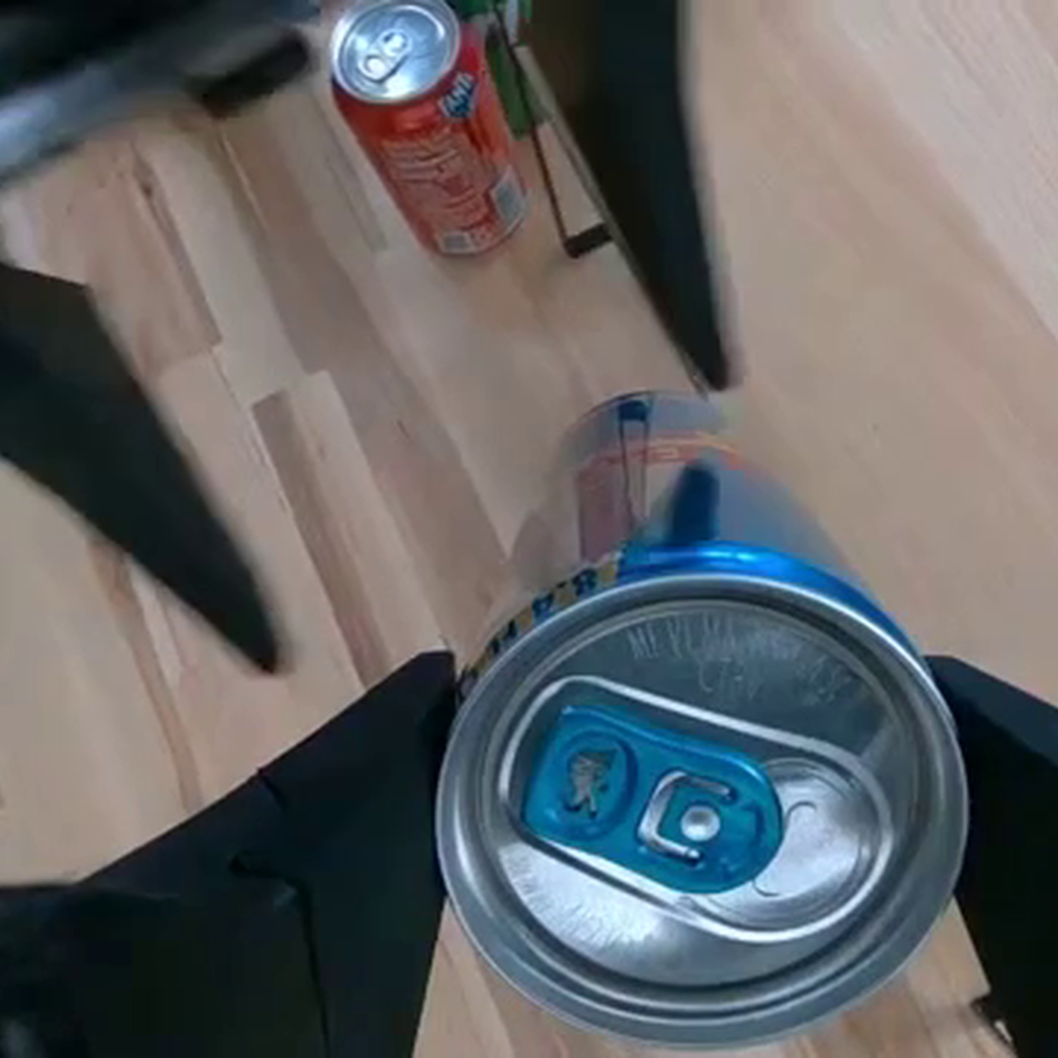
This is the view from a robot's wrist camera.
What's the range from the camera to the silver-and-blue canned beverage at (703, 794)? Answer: ~3.4 inches
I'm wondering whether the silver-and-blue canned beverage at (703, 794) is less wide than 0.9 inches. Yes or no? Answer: No
